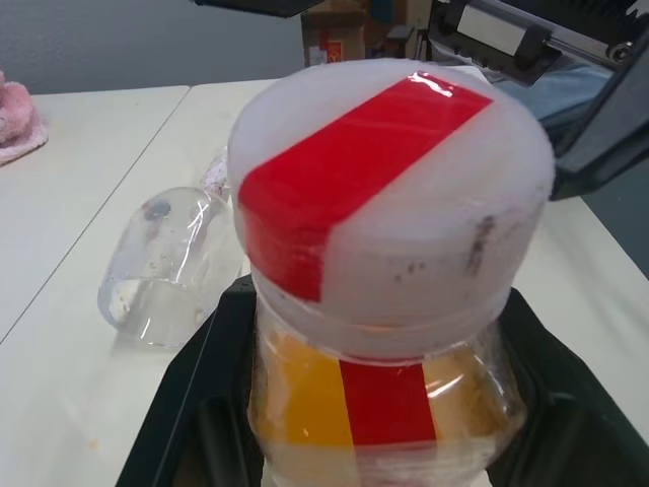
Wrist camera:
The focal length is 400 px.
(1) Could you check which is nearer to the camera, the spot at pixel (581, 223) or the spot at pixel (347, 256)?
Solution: spot at pixel (347, 256)
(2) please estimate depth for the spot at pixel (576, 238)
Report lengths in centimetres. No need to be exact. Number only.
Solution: 28
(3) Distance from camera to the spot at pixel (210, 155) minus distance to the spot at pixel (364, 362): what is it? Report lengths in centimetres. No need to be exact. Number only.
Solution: 35
